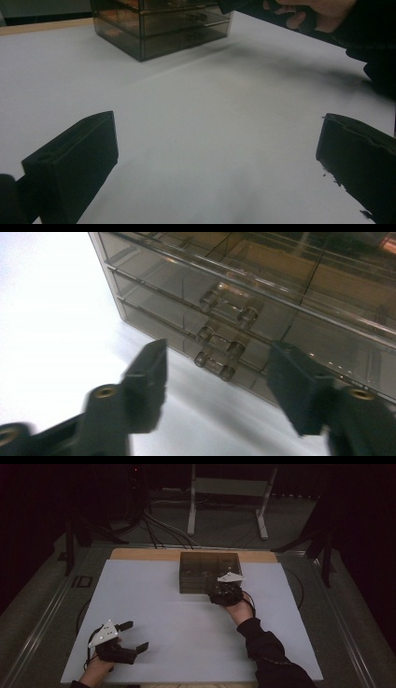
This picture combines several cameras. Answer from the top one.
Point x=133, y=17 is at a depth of 0.28 meters.
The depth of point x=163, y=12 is 0.29 meters.
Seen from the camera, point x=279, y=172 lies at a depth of 0.19 meters.
